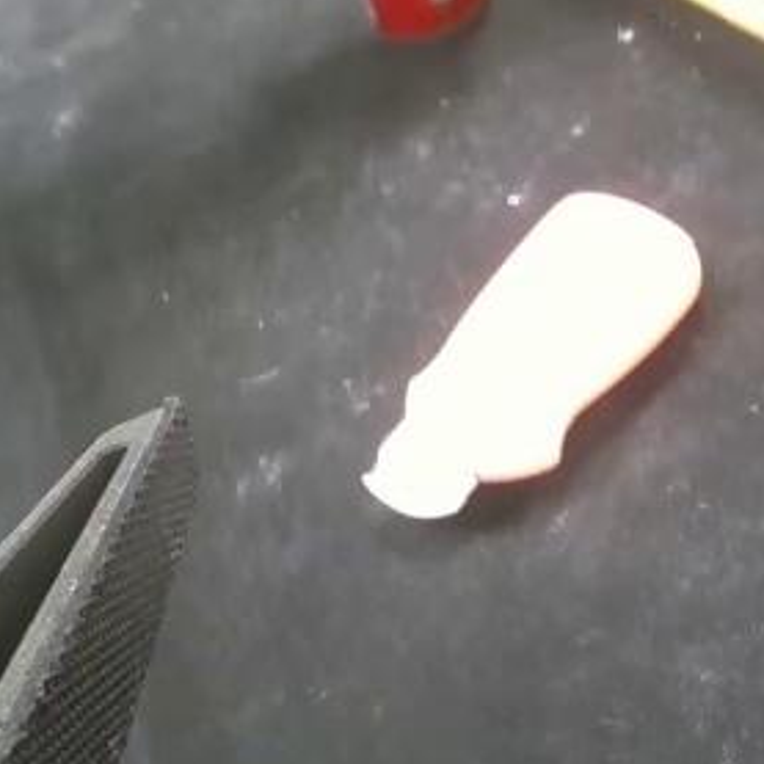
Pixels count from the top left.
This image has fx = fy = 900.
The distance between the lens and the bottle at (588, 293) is 26.9 cm.
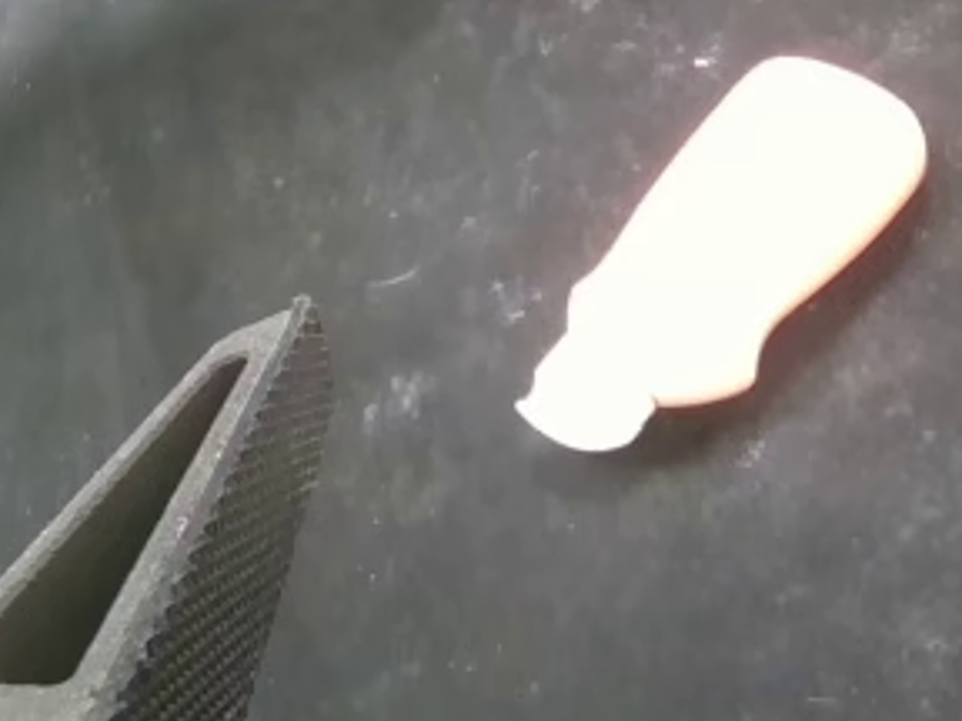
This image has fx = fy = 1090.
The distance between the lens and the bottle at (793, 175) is 26.8 cm.
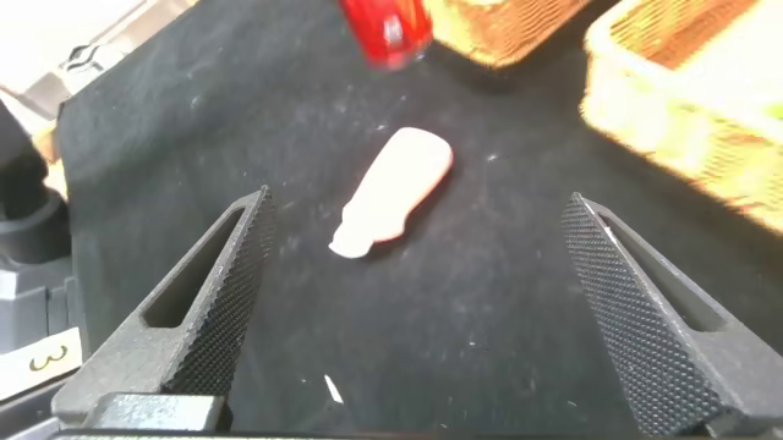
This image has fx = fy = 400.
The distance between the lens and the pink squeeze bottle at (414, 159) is 31.6 cm.
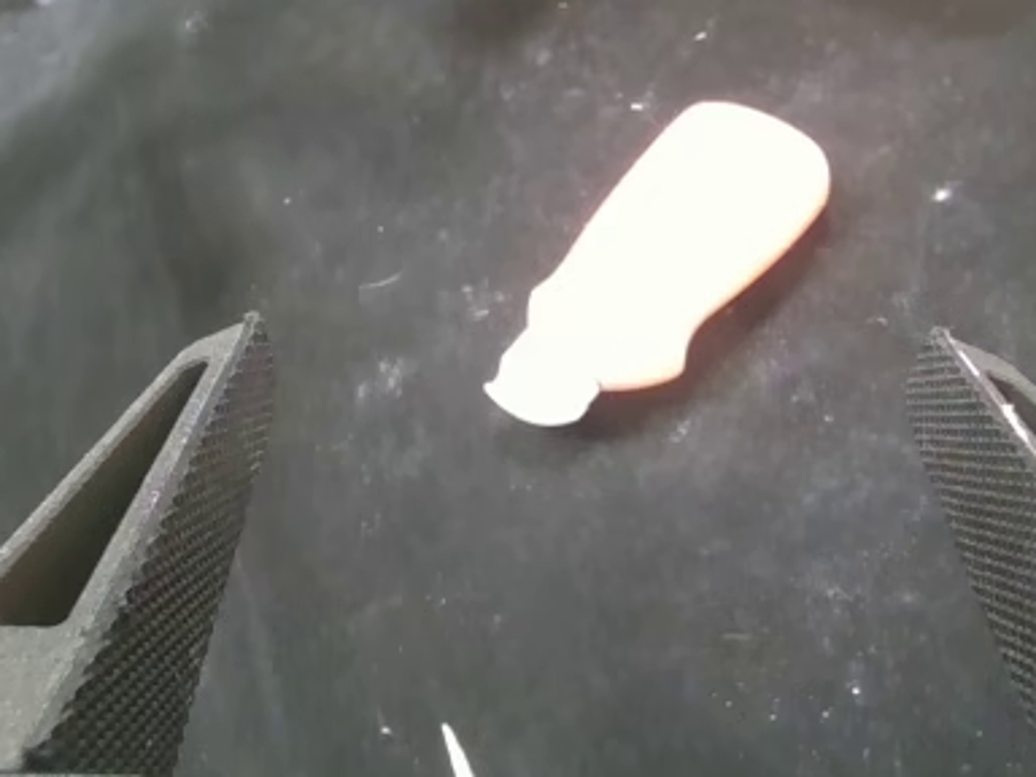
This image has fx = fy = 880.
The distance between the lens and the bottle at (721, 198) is 26.0 cm.
